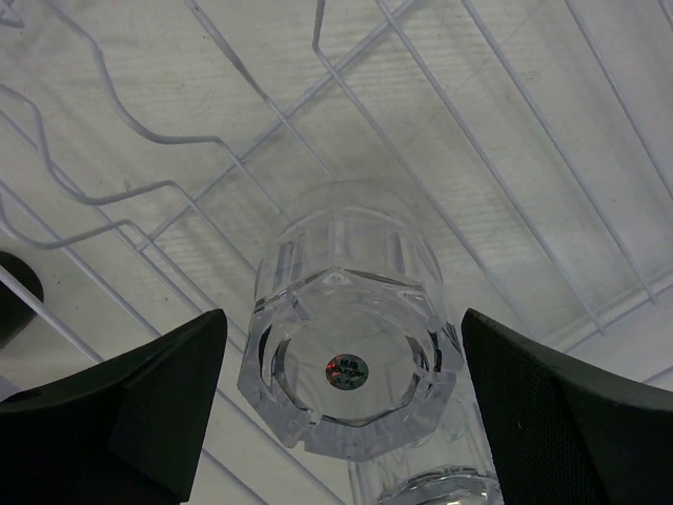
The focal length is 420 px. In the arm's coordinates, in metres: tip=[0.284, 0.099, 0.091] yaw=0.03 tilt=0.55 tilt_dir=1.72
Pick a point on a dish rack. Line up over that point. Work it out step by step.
Dish rack: pixel (522, 134)
Spot straight below the gripper: (341, 308)
Error right in the picture ≈ 0.083 m
Error up in the picture ≈ 0.058 m
Picture right, in the arm's axes = (cos(yaw), sin(yaw)) = (cos(0.03), sin(0.03)) = (1.000, 0.030)
Picture up, in the arm's axes = (-sin(yaw), cos(yaw)) = (-0.030, 1.000)
Move = error right × picture right + error up × picture up = 0.083 × (1.000, 0.030) + 0.058 × (-0.030, 1.000) = (0.081, 0.060) m
New position = tip + move = (0.284, 0.099) + (0.081, 0.060) = (0.365, 0.159) m
Length of the move = √(0.081² + 0.060²) = 0.101 m
Lined up before moving (within 0.02 m)? 0.101 ≥ 0.02, so no
